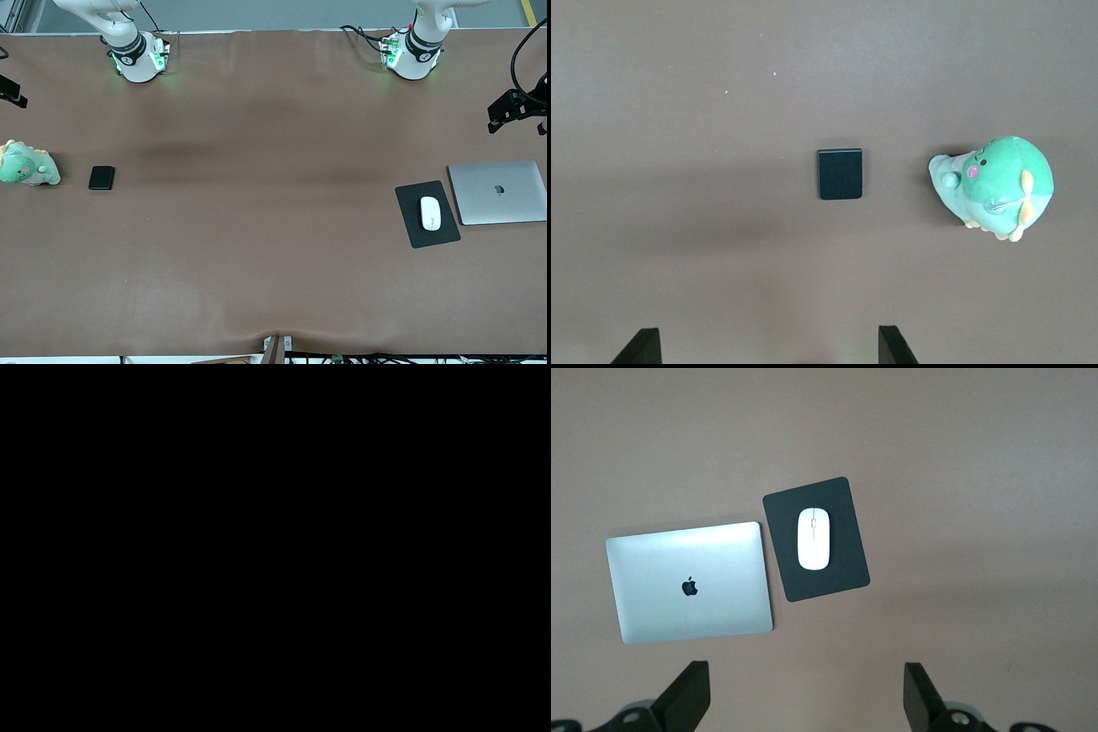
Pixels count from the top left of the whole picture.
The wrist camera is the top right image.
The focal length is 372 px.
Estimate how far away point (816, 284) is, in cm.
67.9
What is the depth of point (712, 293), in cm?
69.2
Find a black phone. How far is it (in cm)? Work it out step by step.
Location: (841, 174)
Edges: (839, 149), (839, 199)
Span in the image = 199 - 149 = 50 px
Actual span ≈ 8.3 cm
Depth = focal length · actual span / span in the image = 372 · 8.3 / 50 = 61.8 cm
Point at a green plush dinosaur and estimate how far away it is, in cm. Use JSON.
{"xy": [992, 185], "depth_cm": 44.9}
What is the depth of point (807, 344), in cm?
71.2
